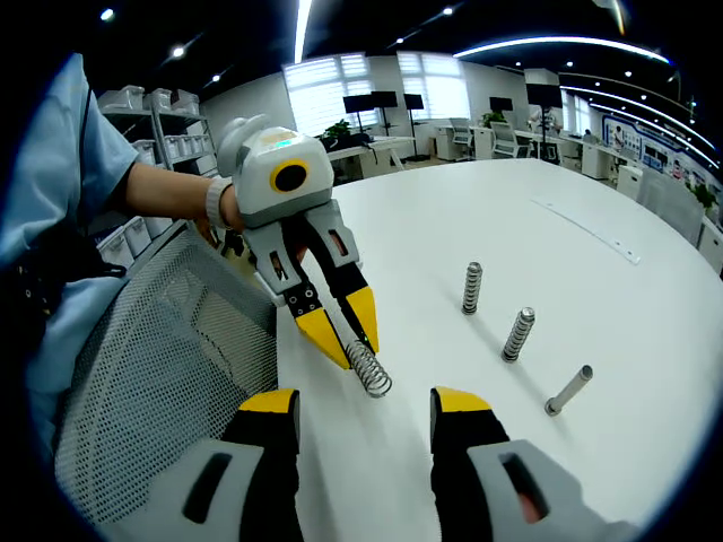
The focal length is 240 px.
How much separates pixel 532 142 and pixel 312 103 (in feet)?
12.254

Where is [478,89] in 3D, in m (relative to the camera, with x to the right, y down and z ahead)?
(2.493, -4.223, 3.599)

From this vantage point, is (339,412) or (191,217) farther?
(191,217)

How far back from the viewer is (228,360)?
0.229 metres

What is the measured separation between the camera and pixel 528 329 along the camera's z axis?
0.157 metres

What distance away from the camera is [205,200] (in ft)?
0.677

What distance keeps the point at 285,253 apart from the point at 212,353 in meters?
0.155

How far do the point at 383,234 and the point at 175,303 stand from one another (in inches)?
13.32

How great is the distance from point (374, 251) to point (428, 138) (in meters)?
4.912

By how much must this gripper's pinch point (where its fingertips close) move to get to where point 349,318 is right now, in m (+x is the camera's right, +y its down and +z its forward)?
(-0.016, -0.032, 0.054)

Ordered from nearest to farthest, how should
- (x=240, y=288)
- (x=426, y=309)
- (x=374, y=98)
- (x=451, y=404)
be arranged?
(x=451, y=404) → (x=426, y=309) → (x=240, y=288) → (x=374, y=98)

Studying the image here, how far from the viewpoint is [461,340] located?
0.710 feet

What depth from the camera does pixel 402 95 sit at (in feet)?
11.809

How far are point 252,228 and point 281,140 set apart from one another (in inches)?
2.94

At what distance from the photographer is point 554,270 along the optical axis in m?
0.261

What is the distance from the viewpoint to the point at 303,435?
0.542ft

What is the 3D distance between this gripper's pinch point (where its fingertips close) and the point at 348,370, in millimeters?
93

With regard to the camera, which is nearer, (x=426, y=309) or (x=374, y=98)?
(x=426, y=309)

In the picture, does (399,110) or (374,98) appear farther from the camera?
(399,110)

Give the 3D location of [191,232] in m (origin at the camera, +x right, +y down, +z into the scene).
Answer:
(-0.217, -0.059, 0.235)

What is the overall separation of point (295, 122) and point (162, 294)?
450.4 cm

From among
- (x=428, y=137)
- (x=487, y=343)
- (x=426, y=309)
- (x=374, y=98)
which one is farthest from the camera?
(x=428, y=137)

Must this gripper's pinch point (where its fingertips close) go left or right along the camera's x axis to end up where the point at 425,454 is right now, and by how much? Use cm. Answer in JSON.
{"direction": "right", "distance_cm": 4.0}

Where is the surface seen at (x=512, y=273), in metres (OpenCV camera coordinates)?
(0.194, -0.008, 0.275)

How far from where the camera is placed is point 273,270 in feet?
0.551

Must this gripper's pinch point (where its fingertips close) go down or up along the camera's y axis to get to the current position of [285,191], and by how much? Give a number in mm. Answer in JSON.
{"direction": "up", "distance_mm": 124}

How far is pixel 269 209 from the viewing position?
0.536 ft
